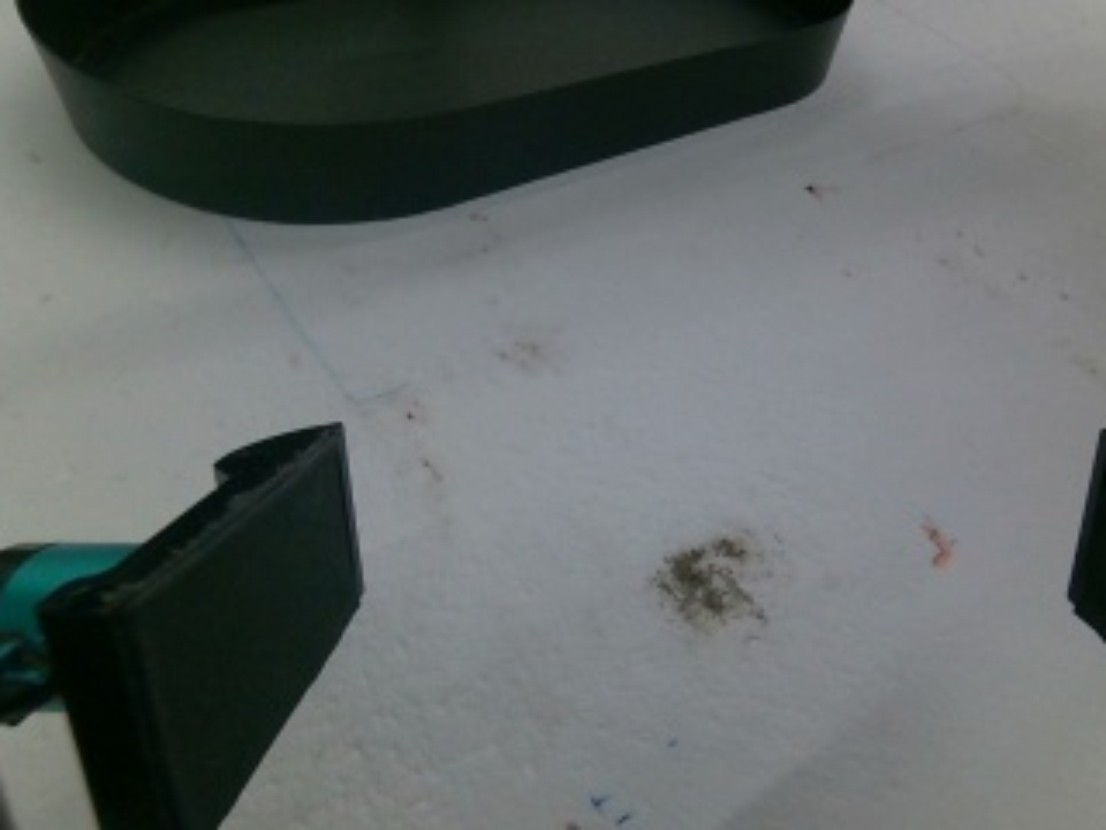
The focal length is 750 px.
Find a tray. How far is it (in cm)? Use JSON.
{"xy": [336, 136], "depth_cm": 18.9}
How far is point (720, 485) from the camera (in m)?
0.172
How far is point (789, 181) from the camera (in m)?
0.261
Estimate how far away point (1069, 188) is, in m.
0.291
